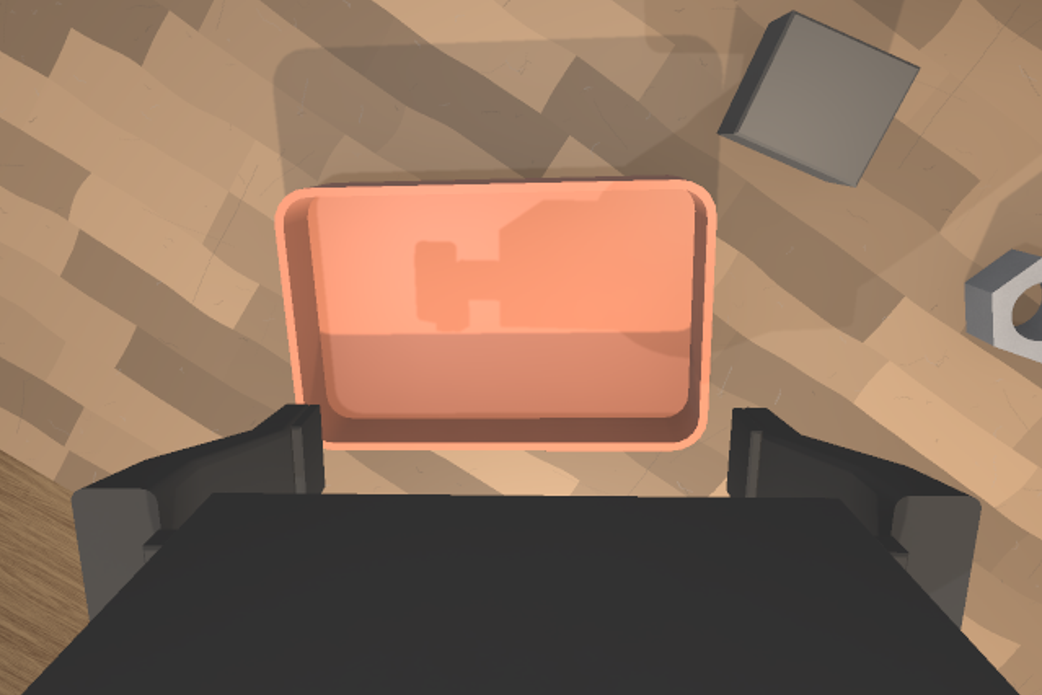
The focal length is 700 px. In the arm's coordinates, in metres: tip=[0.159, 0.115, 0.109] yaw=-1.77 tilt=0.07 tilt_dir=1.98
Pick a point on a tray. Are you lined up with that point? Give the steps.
Tray: pixel (501, 312)
Spot straight below the gripper: (540, 335)
Gap right in the picture ≈ -0.015 m
Gap up in the picture ≈ 0.008 m
Picture right, in the arm's axes = (cos(yaw), sin(yaw)) = (cos(-1.77), sin(-1.77)) = (-0.198, -0.980)
Picture up, in the arm's axes = (-sin(yaw), cos(yaw)) = (0.980, -0.198)
Move = gap right × picture right + gap up × picture up = -0.015 × (-0.198, -0.980) + 0.008 × (0.980, -0.198) = (0.011, 0.013) m
Goal = tip + move = (0.159, 0.115) + (0.011, 0.013) = (0.170, 0.128) m
Length of the move = √(0.011² + 0.013²) = 0.017 m
Lined up (within 0.02 m)? 0.017 < 0.02, so yes
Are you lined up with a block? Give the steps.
Block: pixel (817, 98)
Spot straight below the gripper: (540, 335)
Gap right in the picture ≈ 0.082 m
Gap up in the picture ≈ 0.082 m
Picture right, in the arm's axes = (cos(yaw), sin(yaw)) = (cos(-1.77), sin(-1.77)) = (-0.198, -0.980)
Picture up, in the arm's axes = (-sin(yaw), cos(yaw)) = (0.980, -0.198)
Move = gap right × picture right + gap up × picture up = 0.082 × (-0.198, -0.980) + 0.082 × (0.980, -0.198) = (0.064, -0.097) m
Goal = tip + move = (0.159, 0.115) + (0.064, -0.097) = (0.223, 0.018) m
Length of the move = √(0.064² + (-0.097)²) = 0.116 m
Lined up (within 0.02 m)? 0.116 ≥ 0.02, so no
